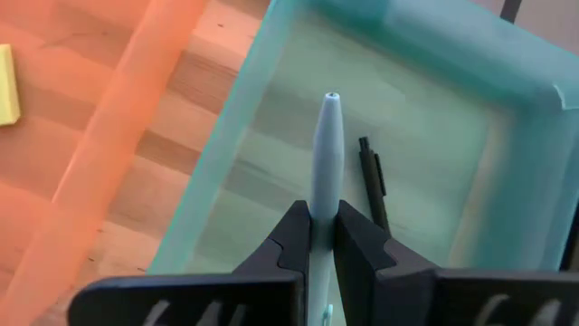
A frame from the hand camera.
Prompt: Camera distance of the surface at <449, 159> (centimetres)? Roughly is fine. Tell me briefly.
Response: Roughly 22 cm from the viewpoint.

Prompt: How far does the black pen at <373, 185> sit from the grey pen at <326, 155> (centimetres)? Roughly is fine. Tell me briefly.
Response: Around 12 cm.

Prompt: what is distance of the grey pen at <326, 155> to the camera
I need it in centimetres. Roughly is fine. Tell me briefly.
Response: Approximately 9 cm.

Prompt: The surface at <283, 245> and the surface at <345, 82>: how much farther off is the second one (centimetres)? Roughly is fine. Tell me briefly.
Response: It's 14 cm farther away.

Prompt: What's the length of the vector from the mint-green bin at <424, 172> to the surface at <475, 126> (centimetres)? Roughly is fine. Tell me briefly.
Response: About 6 cm apart.

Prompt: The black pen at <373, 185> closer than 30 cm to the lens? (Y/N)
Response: Y.

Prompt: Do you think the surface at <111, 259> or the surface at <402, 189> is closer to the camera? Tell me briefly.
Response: Pretty sure it's the surface at <111, 259>.

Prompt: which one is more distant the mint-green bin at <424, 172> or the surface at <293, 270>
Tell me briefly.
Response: I'd go with the mint-green bin at <424, 172>.

